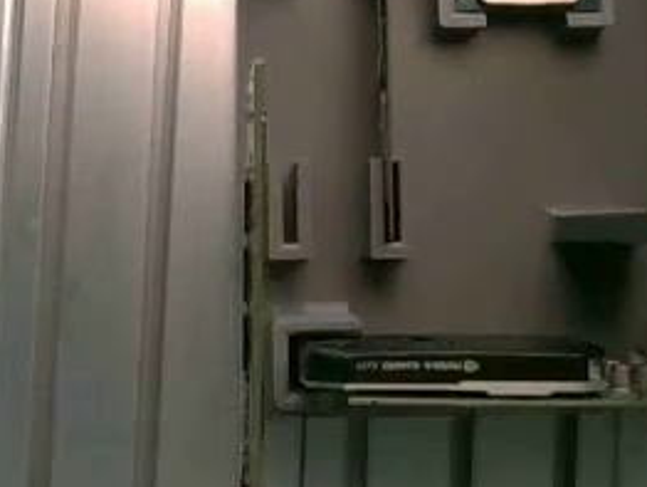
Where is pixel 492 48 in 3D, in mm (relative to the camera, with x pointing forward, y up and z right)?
(375, 74, 63)

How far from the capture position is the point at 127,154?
14.41 inches

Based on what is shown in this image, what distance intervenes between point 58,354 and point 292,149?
11.8 centimetres

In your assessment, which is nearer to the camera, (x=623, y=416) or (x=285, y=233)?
(x=285, y=233)

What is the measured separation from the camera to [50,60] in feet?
1.192

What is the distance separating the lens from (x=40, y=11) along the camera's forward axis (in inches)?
14.30

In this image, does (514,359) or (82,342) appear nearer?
(514,359)

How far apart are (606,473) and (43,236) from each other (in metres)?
0.233

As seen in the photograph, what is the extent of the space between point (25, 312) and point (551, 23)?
22.8 cm

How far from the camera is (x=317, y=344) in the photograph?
0.310 meters

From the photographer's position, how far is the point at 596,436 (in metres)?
0.389

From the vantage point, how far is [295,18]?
368 mm

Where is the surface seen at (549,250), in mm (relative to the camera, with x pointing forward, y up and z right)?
(378, -2, 83)

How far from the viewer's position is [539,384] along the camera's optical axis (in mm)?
301

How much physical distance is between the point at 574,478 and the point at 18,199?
0.777 feet

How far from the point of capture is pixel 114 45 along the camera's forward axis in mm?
366

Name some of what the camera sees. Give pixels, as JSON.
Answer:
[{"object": "ram", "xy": [255, 330]}]
